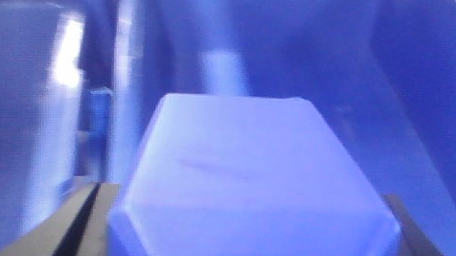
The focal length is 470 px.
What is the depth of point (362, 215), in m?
0.074
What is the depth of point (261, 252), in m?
0.067
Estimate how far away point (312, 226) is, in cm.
7.2
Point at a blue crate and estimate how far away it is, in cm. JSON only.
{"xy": [255, 240], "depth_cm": 6.9}
